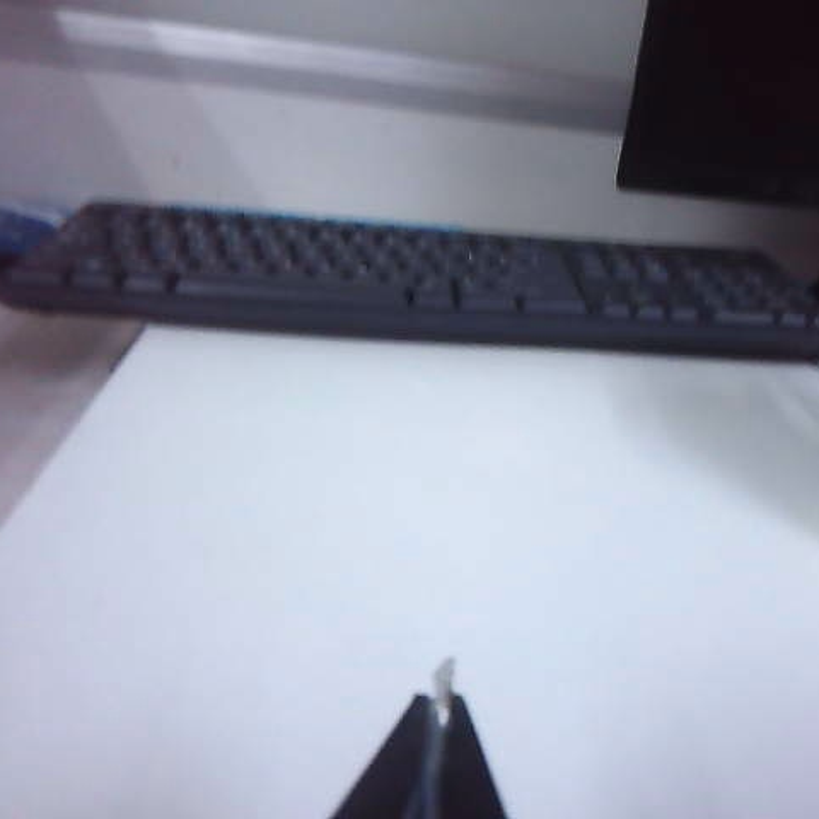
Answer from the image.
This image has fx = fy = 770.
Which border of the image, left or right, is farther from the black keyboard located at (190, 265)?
right

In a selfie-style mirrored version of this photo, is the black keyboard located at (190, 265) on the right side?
yes

